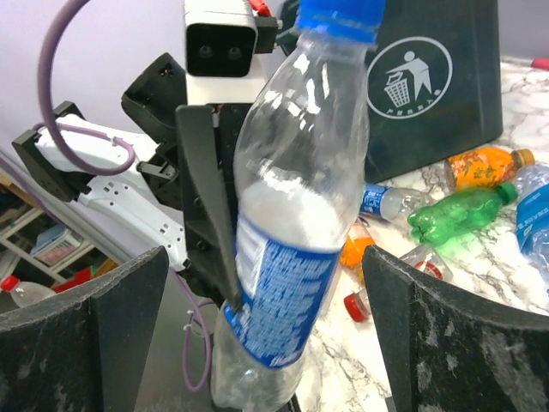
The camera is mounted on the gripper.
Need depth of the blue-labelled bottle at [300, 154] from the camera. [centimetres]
13.0 cm or so.
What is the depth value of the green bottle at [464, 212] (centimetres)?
The green bottle at [464, 212] sits about 47.0 cm away.
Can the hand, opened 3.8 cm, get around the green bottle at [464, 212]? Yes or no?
no
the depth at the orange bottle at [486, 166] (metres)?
About 0.507 m.
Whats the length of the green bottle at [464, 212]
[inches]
That's around 6.3 in.
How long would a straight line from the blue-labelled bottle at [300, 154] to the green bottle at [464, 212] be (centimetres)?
About 42.6 cm apart.
